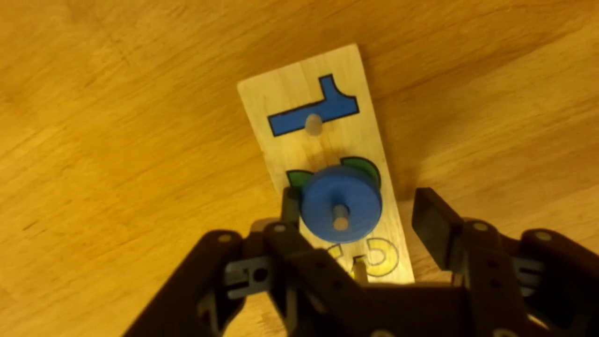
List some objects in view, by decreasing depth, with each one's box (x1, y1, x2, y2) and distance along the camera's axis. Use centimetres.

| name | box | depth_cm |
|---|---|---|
| wooden number peg board | [238, 44, 414, 284] | 15.8 |
| blue wooden disc | [301, 166, 382, 243] | 15.7 |

